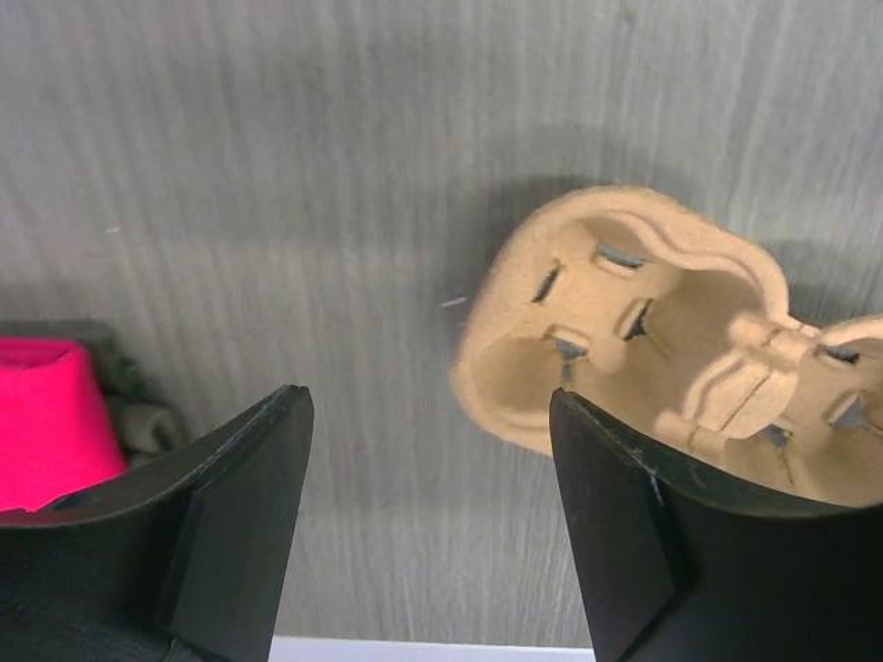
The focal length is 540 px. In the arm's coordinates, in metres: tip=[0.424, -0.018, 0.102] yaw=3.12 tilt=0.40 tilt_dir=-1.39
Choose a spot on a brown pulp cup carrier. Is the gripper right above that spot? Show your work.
Brown pulp cup carrier: at (621, 299)
Spot straight below the gripper: (450, 279)
Error right in the image ≈ 0.072 m
Error up in the image ≈ -0.006 m
Image right, in the arm's axes = (cos(yaw), sin(yaw)) = (cos(3.12), sin(3.12)) = (-1.000, 0.022)
Image up, in the arm's axes = (-sin(yaw), cos(yaw)) = (-0.022, -1.000)
Move = error right · image right + error up · image up = 0.072 · (-1.000, 0.022) + (-0.006) · (-0.022, -1.000) = (-0.072, 0.008) m
Goal = tip + move = (0.424, -0.018) + (-0.072, 0.008) = (0.352, -0.010) m
Length of the move = √((-0.072)² + 0.008²) = 0.072 m
Lined up (within 0.02 m)? 0.072 ≥ 0.02, so no
